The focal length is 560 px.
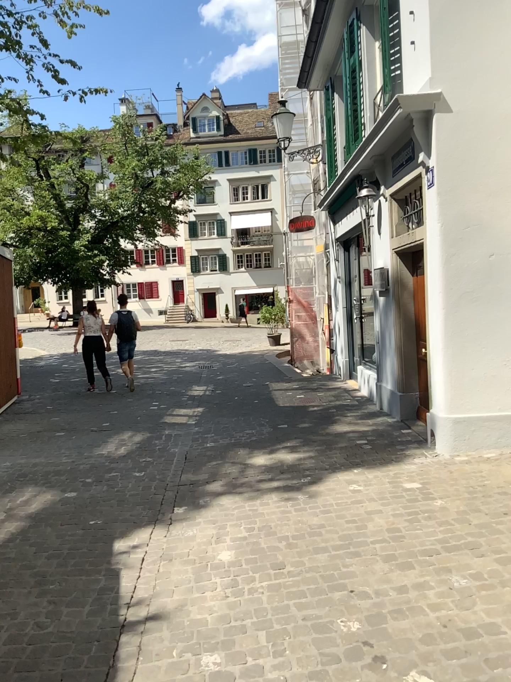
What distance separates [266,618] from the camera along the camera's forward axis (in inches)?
99.9

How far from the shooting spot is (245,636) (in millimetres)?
2416

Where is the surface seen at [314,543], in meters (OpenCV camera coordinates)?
(0.33, 1.18, 3.24)

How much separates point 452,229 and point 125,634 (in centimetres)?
393

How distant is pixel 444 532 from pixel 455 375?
1.92m

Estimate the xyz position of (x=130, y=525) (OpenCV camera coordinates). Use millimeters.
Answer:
(-857, 1261, 3812)

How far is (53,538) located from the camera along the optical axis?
11.8ft

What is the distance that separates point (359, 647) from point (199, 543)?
4.54ft

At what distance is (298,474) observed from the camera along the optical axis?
4.57 m

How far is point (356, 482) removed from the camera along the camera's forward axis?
4223 mm

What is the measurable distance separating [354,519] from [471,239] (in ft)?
8.65

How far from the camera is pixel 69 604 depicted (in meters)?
2.81

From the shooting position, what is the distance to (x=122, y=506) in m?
4.16

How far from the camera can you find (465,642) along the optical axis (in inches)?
87.8

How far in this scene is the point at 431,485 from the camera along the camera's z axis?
4.01 metres

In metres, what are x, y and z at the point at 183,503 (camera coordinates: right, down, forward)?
(-0.54, 1.22, 4.16)
